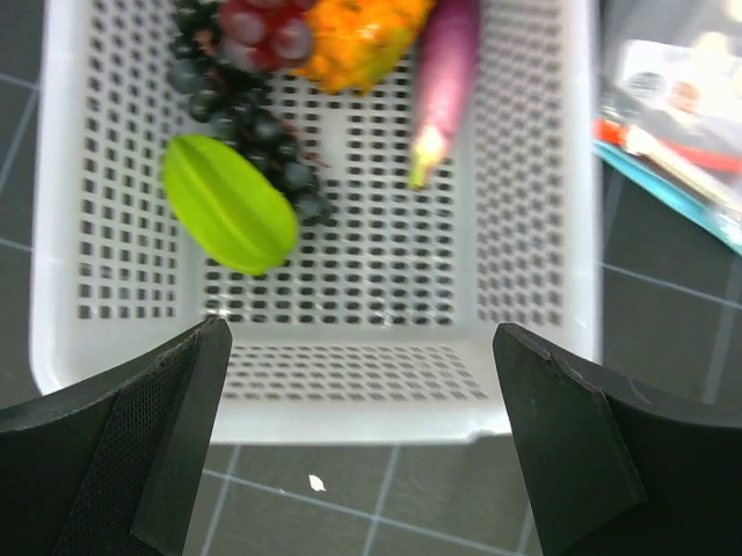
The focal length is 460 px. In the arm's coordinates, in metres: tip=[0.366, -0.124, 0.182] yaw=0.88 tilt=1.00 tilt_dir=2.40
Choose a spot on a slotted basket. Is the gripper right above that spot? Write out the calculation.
Slotted basket: at (364, 338)
Going straight down, the gripper lands at: (345, 334)
Offset right in the image ≈ 0.013 m
Offset up in the image ≈ -0.003 m
Image right, in the arm's axes = (cos(yaw), sin(yaw)) = (cos(0.88), sin(0.88)) = (0.637, 0.771)
Image up, in the arm's axes = (-sin(yaw), cos(yaw)) = (-0.771, 0.637)
Move = offset right × image right + offset up × image up = 0.013 × (0.637, 0.771) + (-0.003) × (-0.771, 0.637) = (0.011, 0.008) m
New position = tip + move = (0.366, -0.124) + (0.011, 0.008) = (0.377, -0.116) m
Distance to move = √(0.011² + 0.008²) = 0.014 m
Lined up (within 0.02 m)? 0.014 < 0.02, so yes
